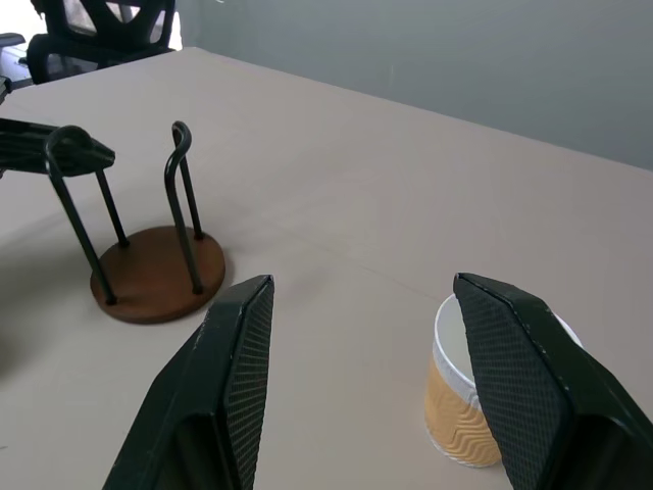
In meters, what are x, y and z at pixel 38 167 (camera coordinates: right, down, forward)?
(-0.207, -0.056, 0.292)

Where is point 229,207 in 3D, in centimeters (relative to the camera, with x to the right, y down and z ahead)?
(-9.6, -3.9, 42.0)

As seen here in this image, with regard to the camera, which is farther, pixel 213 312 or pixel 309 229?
pixel 309 229

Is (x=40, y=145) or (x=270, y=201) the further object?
(x=270, y=201)

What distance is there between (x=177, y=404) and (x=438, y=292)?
310 millimetres

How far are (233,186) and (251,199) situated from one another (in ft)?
0.112

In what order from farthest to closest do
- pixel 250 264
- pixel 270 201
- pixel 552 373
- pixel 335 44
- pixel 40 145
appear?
pixel 335 44 → pixel 270 201 → pixel 250 264 → pixel 40 145 → pixel 552 373

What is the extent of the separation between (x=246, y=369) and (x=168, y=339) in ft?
0.811

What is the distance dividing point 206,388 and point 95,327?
28.0cm

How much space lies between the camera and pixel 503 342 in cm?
7.7

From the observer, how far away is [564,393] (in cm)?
6.1

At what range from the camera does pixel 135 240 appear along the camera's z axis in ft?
1.190

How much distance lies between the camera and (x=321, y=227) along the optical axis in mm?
405

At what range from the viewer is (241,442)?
0.220 ft

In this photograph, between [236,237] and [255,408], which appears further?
[236,237]

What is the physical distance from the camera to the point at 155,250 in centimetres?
35.6

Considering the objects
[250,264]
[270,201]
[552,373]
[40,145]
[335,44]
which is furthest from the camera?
[335,44]

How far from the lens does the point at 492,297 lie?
0.274ft

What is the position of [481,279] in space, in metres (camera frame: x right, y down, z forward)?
(0.039, 0.008, 0.098)

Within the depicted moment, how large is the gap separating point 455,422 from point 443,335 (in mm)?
50

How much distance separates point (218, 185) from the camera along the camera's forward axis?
1.485ft

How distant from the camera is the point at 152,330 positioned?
0.978ft

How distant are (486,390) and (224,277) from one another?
285 mm
